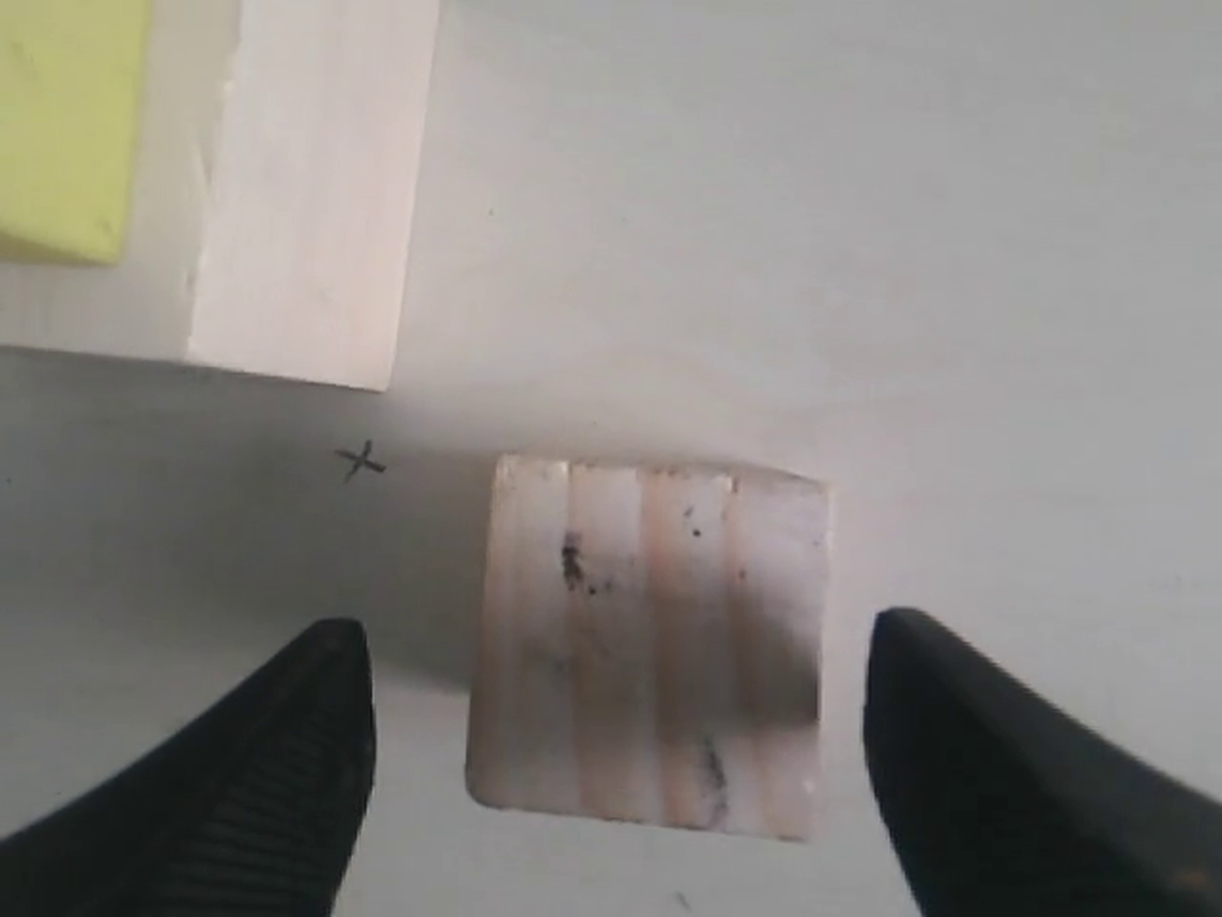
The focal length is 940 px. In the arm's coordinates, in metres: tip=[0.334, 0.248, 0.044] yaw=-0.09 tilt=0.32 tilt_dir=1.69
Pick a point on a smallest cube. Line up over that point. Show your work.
Smallest cube: pixel (646, 692)
Going straight down, the gripper lands at: (623, 654)
Offset right in the image ≈ 0.003 m
Offset up in the image ≈ -0.006 m
Image right, in the arm's axes = (cos(yaw), sin(yaw)) = (cos(-0.09), sin(-0.09)) = (0.996, -0.090)
Image up, in the arm's axes = (-sin(yaw), cos(yaw)) = (0.090, 0.996)
Move = offset right · image right + offset up · image up = 0.003 · (0.996, -0.090) + (-0.006) · (0.090, 0.996) = (0.002, -0.006) m
Target = tip + move = (0.334, 0.248) + (0.002, -0.006) = (0.336, 0.242) m
Length of the move = √(0.002² + (-0.006)²) = 0.006 m
Lined up before the move (within 0.02 m)? 0.006 < 0.02, so yes
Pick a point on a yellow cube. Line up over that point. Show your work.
Yellow cube: pixel (69, 52)
Going straight down, the gripper lands at: (623, 654)
Offset right in the image ≈ -0.058 m
Offset up in the image ≈ 0.071 m
Image right, in the arm's axes = (cos(yaw), sin(yaw)) = (cos(-0.09), sin(-0.09)) = (0.996, -0.090)
Image up, in the arm's axes = (-sin(yaw), cos(yaw)) = (0.090, 0.996)
Move = offset right · image right + offset up · image up = -0.058 · (0.996, -0.090) + 0.071 · (0.090, 0.996) = (-0.051, 0.076) m
Target = tip + move = (0.334, 0.248) + (-0.051, 0.076) = (0.283, 0.324) m
Length of the move = √((-0.051)² + 0.076²) = 0.092 m
Lined up before the move (within 0.02 m)? 0.092 ≥ 0.02, so no
